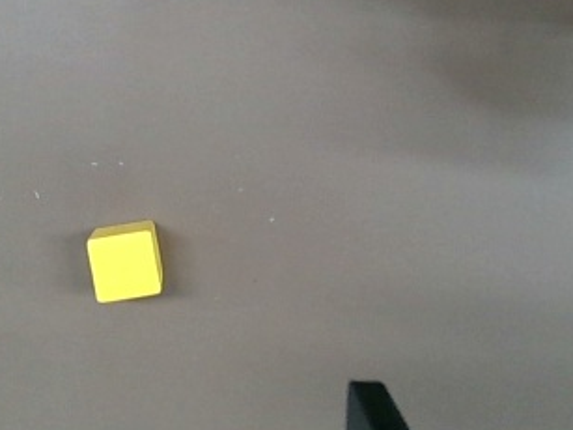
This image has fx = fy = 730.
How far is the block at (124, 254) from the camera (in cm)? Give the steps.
True size ~ 5.6 cm
Opposite edges: (120, 226), (131, 299)
Apparent size = sqrt((131 - 120)**2 + (299 - 226)**2) = 74 px
Depth = focal length * true size / apparent size = 730 * 5.6 / 74 = 55.2 cm
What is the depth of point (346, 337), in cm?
59.4
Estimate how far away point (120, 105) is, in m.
0.587
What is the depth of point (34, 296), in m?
0.599
